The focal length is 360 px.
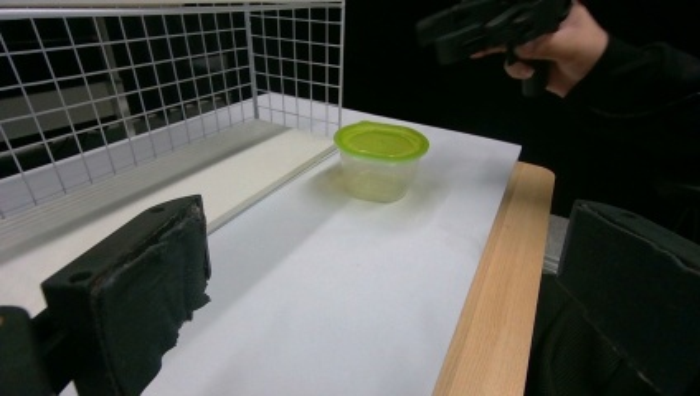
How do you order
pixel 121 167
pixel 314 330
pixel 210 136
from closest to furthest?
pixel 314 330 < pixel 121 167 < pixel 210 136

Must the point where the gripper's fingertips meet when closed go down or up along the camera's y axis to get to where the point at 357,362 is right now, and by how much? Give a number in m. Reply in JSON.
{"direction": "down", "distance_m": 0.099}

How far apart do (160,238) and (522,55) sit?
37.7 cm

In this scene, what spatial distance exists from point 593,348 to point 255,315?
26.3 centimetres

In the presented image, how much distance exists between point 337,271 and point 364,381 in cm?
9.9

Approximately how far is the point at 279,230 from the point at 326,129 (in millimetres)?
264

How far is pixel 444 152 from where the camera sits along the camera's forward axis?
1.741 ft

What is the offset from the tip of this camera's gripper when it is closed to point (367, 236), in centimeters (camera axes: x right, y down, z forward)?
(0.7, 3.0, 23.4)

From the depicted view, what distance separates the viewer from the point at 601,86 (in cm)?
33.7

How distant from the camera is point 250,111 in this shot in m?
0.631

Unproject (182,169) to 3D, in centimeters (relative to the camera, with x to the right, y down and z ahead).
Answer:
(-19.4, -3.4, 41.2)

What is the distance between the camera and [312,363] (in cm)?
22.9

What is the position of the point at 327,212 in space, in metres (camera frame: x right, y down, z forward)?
(-0.024, 0.014, 0.380)

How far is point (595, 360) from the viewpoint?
0.274 metres

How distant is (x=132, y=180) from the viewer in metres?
0.384

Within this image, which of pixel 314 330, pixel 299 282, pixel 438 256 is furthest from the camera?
pixel 438 256

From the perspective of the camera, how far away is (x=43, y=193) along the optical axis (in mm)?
367

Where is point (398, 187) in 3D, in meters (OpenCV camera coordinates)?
(0.053, -0.012, 0.392)

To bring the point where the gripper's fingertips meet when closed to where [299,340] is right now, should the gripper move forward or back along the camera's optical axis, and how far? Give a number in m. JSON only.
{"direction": "forward", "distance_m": 0.130}

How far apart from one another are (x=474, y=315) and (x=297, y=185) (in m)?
0.237

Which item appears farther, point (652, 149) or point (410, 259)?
point (652, 149)

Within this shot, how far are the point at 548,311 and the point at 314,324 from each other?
226mm

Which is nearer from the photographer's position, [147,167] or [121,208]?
[121,208]

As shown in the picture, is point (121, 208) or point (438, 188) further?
point (438, 188)

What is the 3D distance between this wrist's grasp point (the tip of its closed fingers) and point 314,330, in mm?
166

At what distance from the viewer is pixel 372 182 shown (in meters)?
0.386

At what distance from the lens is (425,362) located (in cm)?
23.5
